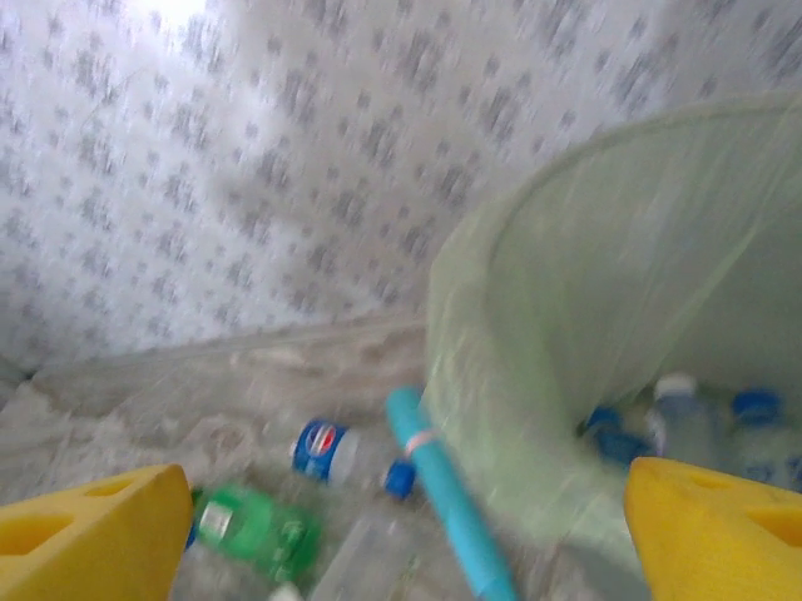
Q: Sliding the blue-capped bottle at column 335, row 453 straight sideways in the image until it meets the teal tube, which direction would it travel: right or left?
A: Right.
Q: Which should a helper touch first if told to work through the objects from left to right in this photo, the teal tube or the blue-capped bottle at column 335, row 453?
A: The blue-capped bottle.
Q: If the camera were level and pointing due north, would the green bottle at column 241, row 522 be toward the west or east?
A: West.
Q: Pulling a blind down over this picture from the top, which disappears first: the teal tube or the blue-capped bottle at column 335, row 453?
A: The blue-capped bottle.
Q: To approach the green bottle at column 241, row 522 from its side facing toward the gripper, should you come in from the right or left, in the camera's view?
A: Right.
